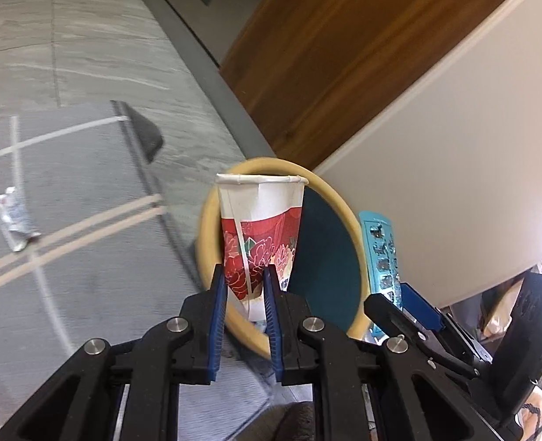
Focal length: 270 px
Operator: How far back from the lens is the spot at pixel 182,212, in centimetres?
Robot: ~54.6 cm
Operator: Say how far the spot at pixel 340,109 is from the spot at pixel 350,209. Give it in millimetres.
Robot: ~213 mm
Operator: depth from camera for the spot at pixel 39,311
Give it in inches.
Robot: ~5.9 in
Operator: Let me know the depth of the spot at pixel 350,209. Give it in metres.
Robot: ~0.430 m
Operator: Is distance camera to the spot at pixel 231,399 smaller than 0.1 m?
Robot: No
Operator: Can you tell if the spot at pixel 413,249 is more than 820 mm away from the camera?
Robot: No
